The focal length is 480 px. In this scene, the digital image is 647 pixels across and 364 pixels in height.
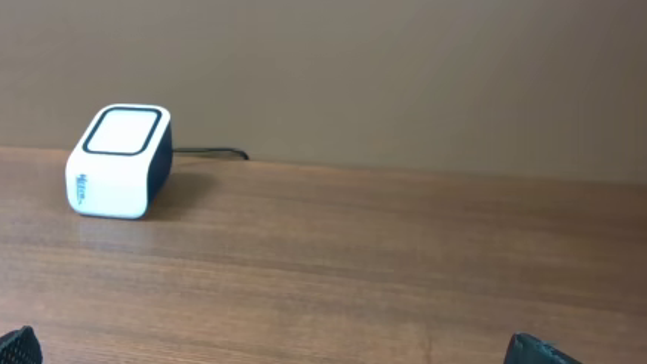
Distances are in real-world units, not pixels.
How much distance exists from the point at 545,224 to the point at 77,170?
1.595ft

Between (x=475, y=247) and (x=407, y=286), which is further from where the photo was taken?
(x=475, y=247)

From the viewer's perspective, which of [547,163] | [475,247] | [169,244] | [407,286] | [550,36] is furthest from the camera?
[547,163]

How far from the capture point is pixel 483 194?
578mm

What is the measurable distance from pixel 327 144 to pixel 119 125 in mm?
257

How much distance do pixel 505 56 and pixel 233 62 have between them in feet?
1.034

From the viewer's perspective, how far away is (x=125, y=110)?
0.526 metres

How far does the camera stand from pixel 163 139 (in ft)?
1.660

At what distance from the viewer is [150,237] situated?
454mm

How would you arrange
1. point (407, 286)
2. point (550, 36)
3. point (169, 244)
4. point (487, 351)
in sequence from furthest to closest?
point (550, 36), point (169, 244), point (407, 286), point (487, 351)

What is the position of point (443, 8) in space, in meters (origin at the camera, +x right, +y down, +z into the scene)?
(0.130, -0.192, 0.543)

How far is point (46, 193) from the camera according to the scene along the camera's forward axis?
1.711ft

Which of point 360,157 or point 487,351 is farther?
point 360,157

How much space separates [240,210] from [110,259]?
5.73 inches

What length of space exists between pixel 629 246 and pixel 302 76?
1.258 ft

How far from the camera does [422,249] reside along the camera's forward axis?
0.468 m

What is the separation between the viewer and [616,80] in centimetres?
57.5

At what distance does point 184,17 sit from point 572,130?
481 mm

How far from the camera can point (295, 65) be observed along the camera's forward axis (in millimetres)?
577

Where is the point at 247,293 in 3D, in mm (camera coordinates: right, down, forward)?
(-63, 92, 393)

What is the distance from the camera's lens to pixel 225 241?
45.8 centimetres

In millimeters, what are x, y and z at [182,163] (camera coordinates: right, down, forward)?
(-183, -24, 609)

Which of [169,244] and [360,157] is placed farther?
[360,157]
